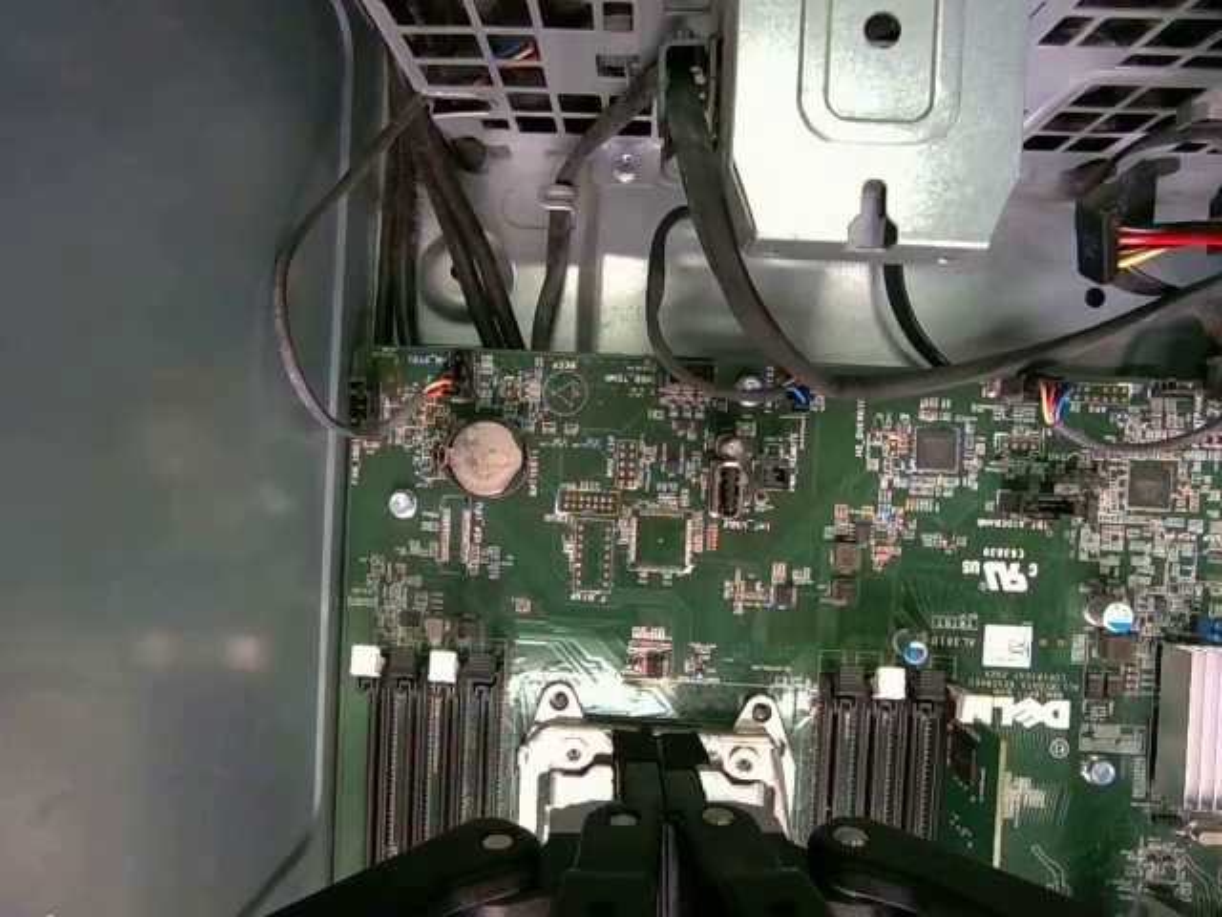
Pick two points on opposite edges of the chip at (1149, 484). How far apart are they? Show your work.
Actual size ≈ 1.2 cm
Edge pixels: (1148, 508), (1151, 462)
Size in pixels = sqrt((1151 - 1148)^2 + (508 - 462)^2) = 46 px
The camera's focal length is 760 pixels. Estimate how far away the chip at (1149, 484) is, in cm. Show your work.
Depth = focal length * actual size / size in pixels = 760 * 1.2 / 46 = 19.8 cm
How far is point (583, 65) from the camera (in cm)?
17.6
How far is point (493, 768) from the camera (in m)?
0.209
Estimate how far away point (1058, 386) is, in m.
0.187
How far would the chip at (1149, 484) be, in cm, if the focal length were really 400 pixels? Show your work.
Depth = focal length * actual size / size in pixels = 400 * 1.2 / 46 = 10.4 cm
